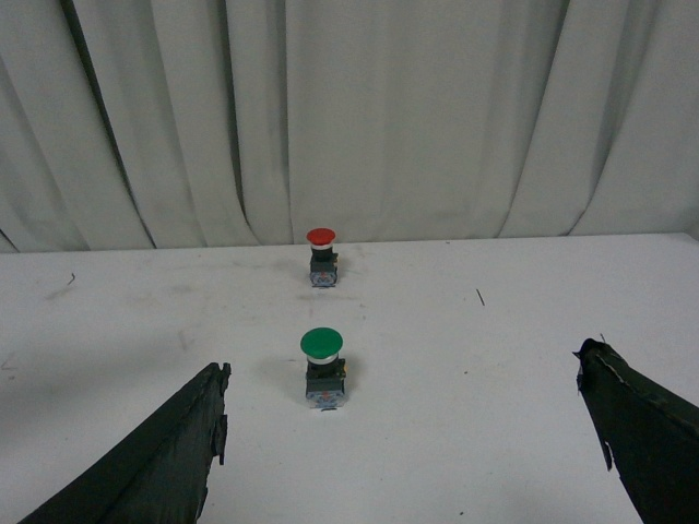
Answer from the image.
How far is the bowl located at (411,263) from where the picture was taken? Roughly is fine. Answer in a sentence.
This image doesn't seem to have a bowl in it.
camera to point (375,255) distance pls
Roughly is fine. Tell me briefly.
0.68m from the camera.
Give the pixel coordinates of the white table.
(492,360)
